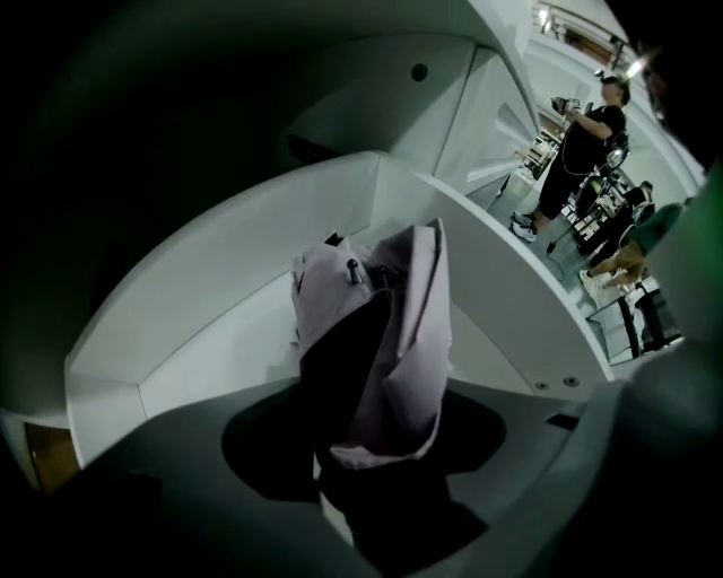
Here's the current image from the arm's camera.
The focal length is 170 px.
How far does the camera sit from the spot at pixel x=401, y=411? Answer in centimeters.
The range from the camera to the spot at pixel x=401, y=411 is 6.7 cm.
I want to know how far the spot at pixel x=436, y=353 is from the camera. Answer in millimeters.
The distance between the lens and the spot at pixel x=436, y=353 is 68 mm.
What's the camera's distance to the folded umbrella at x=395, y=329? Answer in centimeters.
The distance between the lens and the folded umbrella at x=395, y=329 is 7.8 cm.
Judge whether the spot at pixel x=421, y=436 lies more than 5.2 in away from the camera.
no
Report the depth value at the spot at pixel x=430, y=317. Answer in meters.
From the viewpoint of this photo, the spot at pixel x=430, y=317 is 0.071 m away.
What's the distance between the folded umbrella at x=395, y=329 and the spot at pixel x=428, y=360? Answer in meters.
The distance from the folded umbrella at x=395, y=329 to the spot at pixel x=428, y=360 is 0.020 m.
